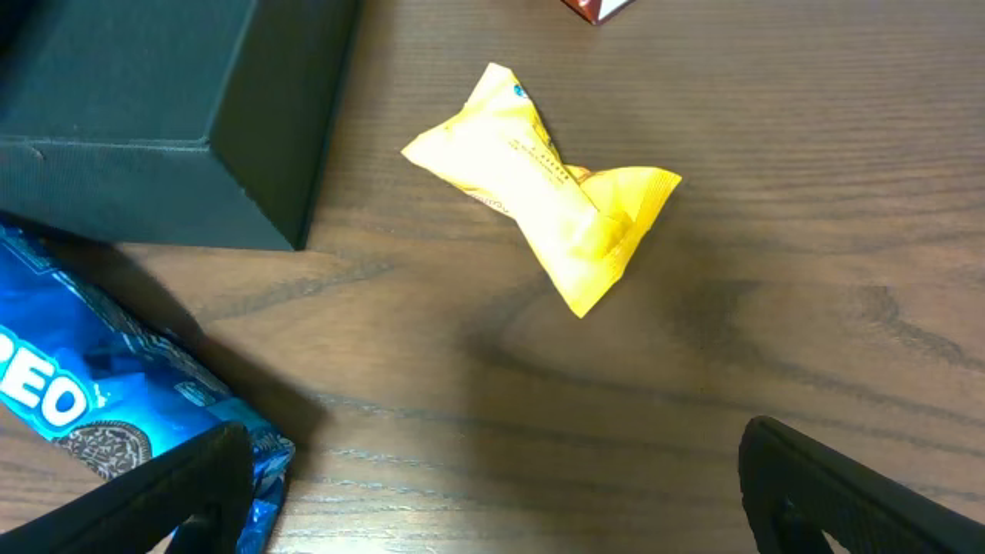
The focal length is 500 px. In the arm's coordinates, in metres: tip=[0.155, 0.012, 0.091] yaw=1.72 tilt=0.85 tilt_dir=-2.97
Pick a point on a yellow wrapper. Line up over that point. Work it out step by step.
Yellow wrapper: pixel (548, 183)
Going straight down, the gripper lands at: (495, 478)
Gap right in the picture ≈ 0.021 m
Gap up in the picture ≈ 0.104 m
Picture right, in the arm's axes = (cos(yaw), sin(yaw)) = (cos(1.72), sin(1.72)) = (-0.149, 0.989)
Picture up, in the arm's axes = (-sin(yaw), cos(yaw)) = (-0.989, -0.149)
Move = gap right × picture right + gap up × picture up = 0.021 × (-0.149, 0.989) + 0.104 × (-0.989, -0.149) = (-0.106, 0.005) m
New position = tip + move = (0.155, 0.012) + (-0.106, 0.005) = (0.049, 0.017) m
Distance to move = √((-0.106)² + 0.005²) = 0.106 m
Already lined up (within 0.02 m)? 0.106 ≥ 0.02, so no
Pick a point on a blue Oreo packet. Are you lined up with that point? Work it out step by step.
Blue Oreo packet: pixel (93, 402)
Going straight down, the gripper lands at: (495, 478)
Gap right in the picture ≈ -0.132 m
Gap up in the picture ≈ 0.020 m
Picture right, in the arm's axes = (cos(yaw), sin(yaw)) = (cos(1.72), sin(1.72)) = (-0.149, 0.989)
Picture up, in the arm's axes = (-sin(yaw), cos(yaw)) = (-0.989, -0.149)
Move = gap right × picture right + gap up × picture up = -0.132 × (-0.149, 0.989) + 0.020 × (-0.989, -0.149) = (0.000, -0.134) m
New position = tip + move = (0.155, 0.012) + (0.000, -0.134) = (0.155, -0.122) m
Distance to move = √(0.000² + (-0.134)²) = 0.134 m
Lined up (within 0.02 m)? 0.134 ≥ 0.02, so no
